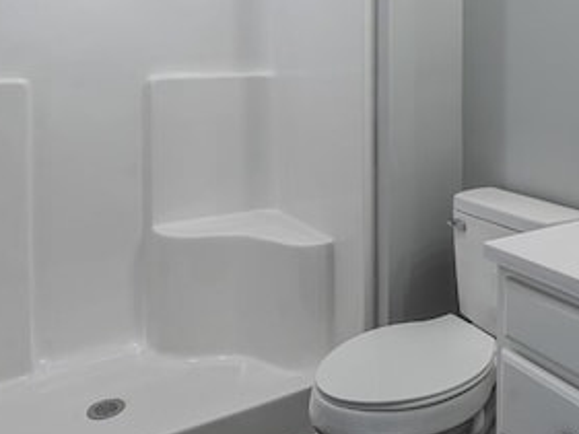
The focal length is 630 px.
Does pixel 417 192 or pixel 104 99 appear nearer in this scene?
pixel 417 192

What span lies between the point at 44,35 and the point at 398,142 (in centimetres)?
132

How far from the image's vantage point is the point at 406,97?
1.94 m

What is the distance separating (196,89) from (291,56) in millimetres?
408

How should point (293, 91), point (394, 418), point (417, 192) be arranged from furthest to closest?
point (293, 91) → point (417, 192) → point (394, 418)

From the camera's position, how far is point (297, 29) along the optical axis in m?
2.35

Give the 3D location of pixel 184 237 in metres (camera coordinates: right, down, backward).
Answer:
(-0.38, 0.07, -2.52)

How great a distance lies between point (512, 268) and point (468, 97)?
3.26ft

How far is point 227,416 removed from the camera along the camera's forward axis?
2.08m

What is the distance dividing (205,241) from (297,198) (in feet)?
1.25

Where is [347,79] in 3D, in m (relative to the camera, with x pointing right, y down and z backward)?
(0.19, -0.46, -2.05)

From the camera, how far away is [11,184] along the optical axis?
2368 millimetres

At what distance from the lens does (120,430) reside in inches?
83.0

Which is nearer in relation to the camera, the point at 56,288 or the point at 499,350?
the point at 499,350

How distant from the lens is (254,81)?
8.62ft

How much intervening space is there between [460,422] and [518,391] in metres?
0.38

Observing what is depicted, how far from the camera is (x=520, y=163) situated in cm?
182

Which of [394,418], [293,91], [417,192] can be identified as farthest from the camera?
[293,91]

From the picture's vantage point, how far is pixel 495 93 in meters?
1.88

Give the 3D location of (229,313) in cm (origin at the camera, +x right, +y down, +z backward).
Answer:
(-21, 36, -255)

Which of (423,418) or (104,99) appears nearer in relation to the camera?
(423,418)

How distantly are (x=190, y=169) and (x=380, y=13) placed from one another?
3.44 ft

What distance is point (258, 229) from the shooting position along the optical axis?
2502mm
